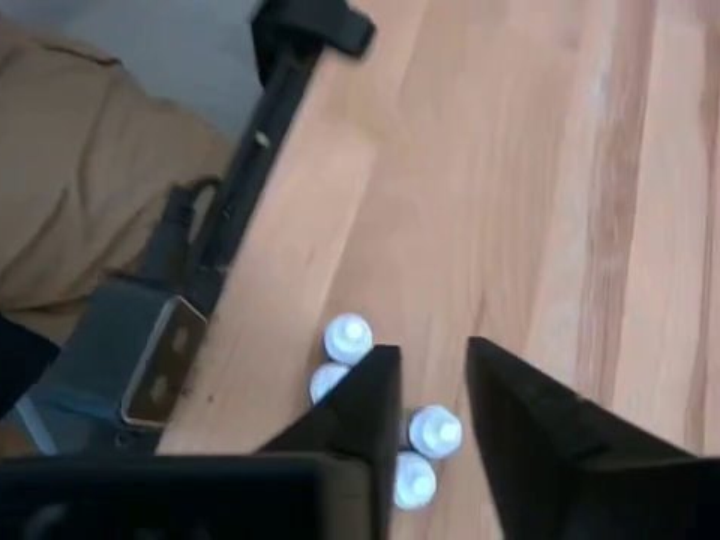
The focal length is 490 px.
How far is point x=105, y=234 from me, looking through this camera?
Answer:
Maybe 0.445 m.
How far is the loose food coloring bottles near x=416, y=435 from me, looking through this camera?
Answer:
Maybe 0.169 m.
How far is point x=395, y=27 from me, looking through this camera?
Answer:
Maybe 0.270 m.
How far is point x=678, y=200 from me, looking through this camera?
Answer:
Maybe 0.256 m.
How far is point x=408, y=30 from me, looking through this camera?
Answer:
Maybe 0.271 m.
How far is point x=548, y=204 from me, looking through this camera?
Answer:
Maybe 0.245 m.
